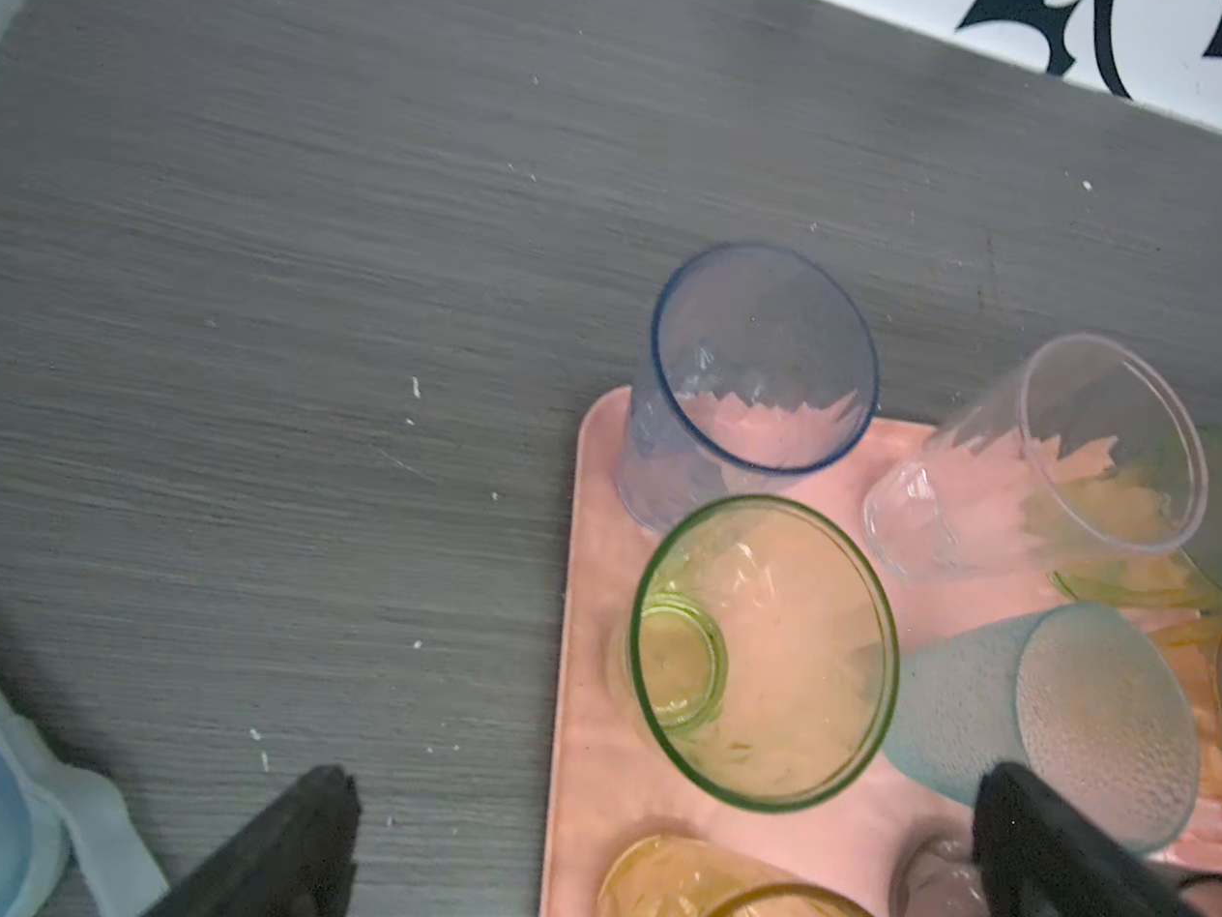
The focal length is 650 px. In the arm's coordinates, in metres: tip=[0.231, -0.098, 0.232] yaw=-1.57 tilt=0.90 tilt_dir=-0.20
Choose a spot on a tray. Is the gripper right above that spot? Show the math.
Tray: pixel (621, 796)
Going straight down, the gripper lands at: (536, 761)
Offset right in the image ~ 0.039 m
Offset up in the image ~ -0.014 m
Image right, in the arm's axes = (cos(yaw), sin(yaw)) = (cos(-1.57), sin(-1.57)) = (0.001, -1.000)
Image up, in the arm's axes = (-sin(yaw), cos(yaw)) = (1.000, 0.001)
Move = offset right * image right + offset up * image up = 0.039 * (0.001, -1.000) + (-0.014) * (1.000, 0.001) = (-0.014, -0.039) m
Target = tip + move = (0.231, -0.098) + (-0.014, -0.039) = (0.217, -0.137) m
Length of the move = sqrt((-0.014)**2 + (-0.039)**2) = 0.041 m
Lined up (within 0.02 m)? 0.041 >= 0.02, so no
